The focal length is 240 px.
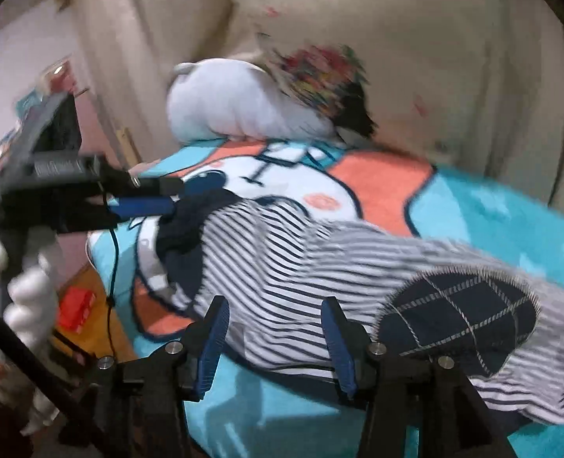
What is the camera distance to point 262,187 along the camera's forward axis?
0.319 metres

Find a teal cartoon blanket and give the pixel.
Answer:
[486, 208]

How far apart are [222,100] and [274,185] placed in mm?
223

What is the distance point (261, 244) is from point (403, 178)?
0.194 m

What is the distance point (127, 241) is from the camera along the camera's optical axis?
0.303 meters

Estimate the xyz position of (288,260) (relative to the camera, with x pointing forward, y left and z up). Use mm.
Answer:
(188, -5, -25)

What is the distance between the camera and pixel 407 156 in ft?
0.974

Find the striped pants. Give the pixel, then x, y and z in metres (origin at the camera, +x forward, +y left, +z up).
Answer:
[302,267], at (0.182, -0.016, -0.029)

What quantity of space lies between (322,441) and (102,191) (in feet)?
0.664

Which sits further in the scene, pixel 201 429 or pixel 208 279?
pixel 208 279

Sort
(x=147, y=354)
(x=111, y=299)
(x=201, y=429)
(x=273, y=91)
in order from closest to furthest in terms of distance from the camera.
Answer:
(x=201, y=429) → (x=147, y=354) → (x=111, y=299) → (x=273, y=91)

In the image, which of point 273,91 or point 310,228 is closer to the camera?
point 310,228

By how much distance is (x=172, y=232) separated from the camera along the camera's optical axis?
0.212 meters

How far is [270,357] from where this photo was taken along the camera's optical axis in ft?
0.454

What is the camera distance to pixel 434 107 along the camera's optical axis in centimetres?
21.2

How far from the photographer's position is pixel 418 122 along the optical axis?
242 millimetres

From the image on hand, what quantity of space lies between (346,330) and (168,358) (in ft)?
0.222

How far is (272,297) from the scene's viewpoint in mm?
166

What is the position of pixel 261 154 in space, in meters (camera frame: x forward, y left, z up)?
(0.401, 0.035, 0.128)
